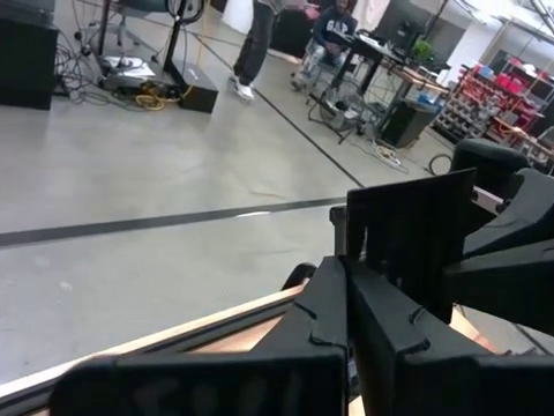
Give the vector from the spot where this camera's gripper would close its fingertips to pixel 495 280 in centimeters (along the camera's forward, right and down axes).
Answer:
(2.0, 5.8, 0.6)

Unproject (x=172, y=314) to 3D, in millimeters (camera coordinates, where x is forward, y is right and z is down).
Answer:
(1536, -411, 427)

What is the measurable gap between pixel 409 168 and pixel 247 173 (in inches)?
88.01

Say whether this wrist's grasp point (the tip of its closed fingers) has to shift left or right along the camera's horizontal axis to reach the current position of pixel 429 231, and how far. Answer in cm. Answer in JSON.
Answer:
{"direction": "right", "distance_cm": 3.3}

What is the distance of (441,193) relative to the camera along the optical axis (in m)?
0.124

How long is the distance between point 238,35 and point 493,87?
3637 millimetres

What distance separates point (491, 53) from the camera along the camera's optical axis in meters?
4.978

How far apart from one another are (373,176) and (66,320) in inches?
110.06

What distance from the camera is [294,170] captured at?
2978 millimetres

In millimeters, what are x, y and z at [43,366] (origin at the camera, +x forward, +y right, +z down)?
(1230, -722, 495)

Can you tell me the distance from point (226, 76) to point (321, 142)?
1.332 metres

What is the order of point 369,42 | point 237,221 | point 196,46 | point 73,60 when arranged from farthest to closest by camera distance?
point 196,46 > point 369,42 > point 73,60 > point 237,221

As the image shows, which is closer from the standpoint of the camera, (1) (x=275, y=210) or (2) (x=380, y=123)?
(1) (x=275, y=210)

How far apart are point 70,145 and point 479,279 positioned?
7.915ft

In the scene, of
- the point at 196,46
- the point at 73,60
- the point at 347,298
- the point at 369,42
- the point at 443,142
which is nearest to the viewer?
the point at 347,298

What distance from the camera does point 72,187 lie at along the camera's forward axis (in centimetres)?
192.3

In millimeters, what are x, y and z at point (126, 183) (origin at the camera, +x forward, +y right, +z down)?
(2102, -801, -133)

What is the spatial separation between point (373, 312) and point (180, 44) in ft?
12.620

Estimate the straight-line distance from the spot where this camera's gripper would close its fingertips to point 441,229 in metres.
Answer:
0.044

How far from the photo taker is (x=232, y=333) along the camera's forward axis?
1.743ft

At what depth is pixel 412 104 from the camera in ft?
13.689

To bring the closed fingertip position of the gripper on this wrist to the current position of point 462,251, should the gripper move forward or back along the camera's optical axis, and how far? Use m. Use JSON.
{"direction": "forward", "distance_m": 0.024}

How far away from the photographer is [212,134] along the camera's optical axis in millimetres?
2941

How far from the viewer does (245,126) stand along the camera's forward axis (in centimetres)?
329.4

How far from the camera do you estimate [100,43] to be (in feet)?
9.379

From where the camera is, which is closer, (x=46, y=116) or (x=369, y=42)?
(x=46, y=116)

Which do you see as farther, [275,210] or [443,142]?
[443,142]
